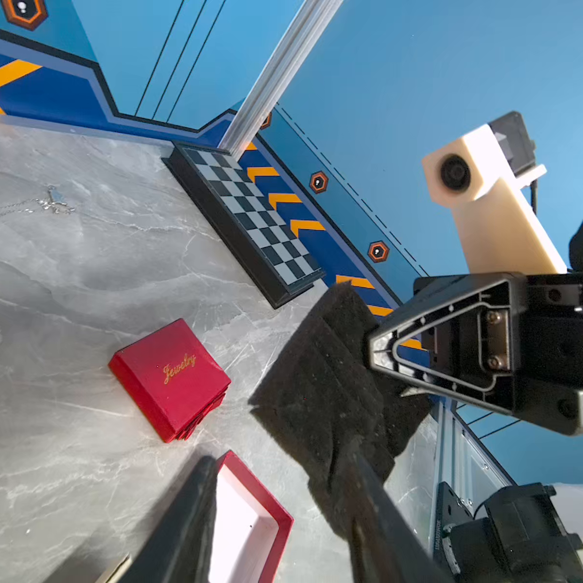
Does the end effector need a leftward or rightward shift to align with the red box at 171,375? Left, that's it.
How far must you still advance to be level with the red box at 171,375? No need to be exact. 0.18 meters in the pointing direction.
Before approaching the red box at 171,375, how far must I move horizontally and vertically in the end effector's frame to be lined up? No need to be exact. It's 0.10 meters to the left and 0.12 meters down in the gripper's frame.
